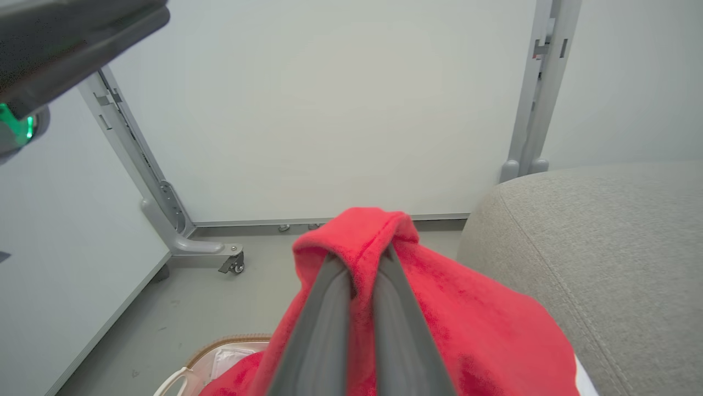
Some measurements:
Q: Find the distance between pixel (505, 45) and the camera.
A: 529 mm
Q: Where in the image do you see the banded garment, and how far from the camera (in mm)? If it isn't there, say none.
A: none
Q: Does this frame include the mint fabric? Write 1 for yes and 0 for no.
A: 0
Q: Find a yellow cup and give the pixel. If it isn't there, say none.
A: none
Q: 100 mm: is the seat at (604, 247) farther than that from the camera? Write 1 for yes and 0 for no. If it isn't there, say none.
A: 1
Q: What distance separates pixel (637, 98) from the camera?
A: 546 mm
